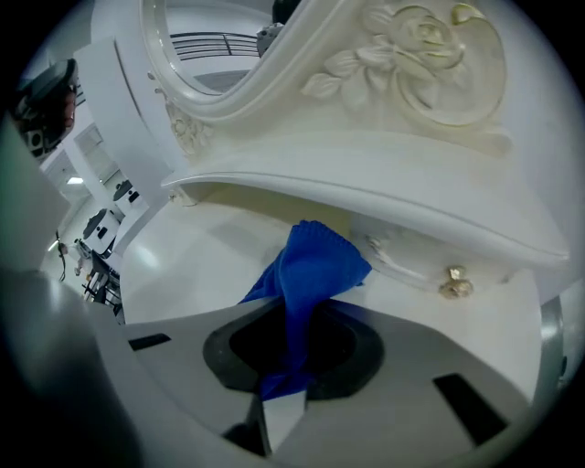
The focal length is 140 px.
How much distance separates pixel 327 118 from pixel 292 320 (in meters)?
0.21

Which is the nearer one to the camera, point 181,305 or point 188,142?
point 181,305

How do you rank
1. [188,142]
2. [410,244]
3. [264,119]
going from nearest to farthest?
[410,244]
[264,119]
[188,142]

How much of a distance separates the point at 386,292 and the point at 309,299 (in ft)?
0.24

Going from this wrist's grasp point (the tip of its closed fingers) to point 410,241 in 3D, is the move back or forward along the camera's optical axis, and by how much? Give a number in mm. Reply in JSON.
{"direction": "back", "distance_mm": 33}

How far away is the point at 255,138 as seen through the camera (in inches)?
8.47

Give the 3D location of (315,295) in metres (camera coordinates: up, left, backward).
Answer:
(-0.045, -0.014, -0.089)

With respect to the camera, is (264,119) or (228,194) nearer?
(264,119)

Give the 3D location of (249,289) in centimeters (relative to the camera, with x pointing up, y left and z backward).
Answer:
(-6.4, 5.0, -14.1)

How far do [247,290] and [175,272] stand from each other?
0.512 ft

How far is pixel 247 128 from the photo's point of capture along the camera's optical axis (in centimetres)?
20.4

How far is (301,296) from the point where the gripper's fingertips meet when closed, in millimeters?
23

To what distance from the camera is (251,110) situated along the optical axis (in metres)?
0.16

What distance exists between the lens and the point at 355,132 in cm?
13.4

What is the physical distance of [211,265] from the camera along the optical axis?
17.7 cm

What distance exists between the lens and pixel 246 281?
0.15m

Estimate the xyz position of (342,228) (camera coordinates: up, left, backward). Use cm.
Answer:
(0.3, -5.7, -16.1)

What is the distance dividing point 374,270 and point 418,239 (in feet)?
0.20

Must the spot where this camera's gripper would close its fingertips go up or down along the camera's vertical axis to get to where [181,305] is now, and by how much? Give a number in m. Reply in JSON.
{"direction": "down", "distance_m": 0.050}

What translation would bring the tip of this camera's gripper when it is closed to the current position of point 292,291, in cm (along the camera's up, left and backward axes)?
(1.1, -0.6, 1.6)

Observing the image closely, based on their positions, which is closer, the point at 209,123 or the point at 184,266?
the point at 184,266

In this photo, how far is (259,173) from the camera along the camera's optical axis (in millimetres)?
100

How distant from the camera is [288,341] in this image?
0.291ft

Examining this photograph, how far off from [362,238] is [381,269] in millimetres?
38

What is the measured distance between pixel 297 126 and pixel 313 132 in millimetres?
26

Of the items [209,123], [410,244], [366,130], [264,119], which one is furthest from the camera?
[209,123]

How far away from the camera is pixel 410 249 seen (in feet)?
0.25
